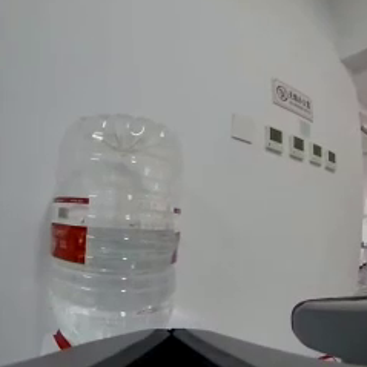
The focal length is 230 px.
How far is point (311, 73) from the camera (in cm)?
96.2
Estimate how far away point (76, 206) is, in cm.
35.0
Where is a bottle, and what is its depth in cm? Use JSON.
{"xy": [116, 224], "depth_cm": 35.4}
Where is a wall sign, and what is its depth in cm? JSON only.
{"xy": [295, 97], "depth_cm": 89.7}
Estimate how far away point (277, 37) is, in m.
0.87
